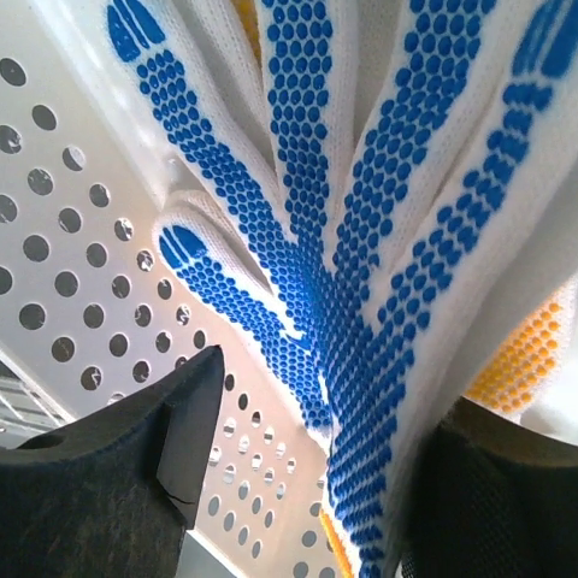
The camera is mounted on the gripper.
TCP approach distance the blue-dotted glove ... 2.3 cm.
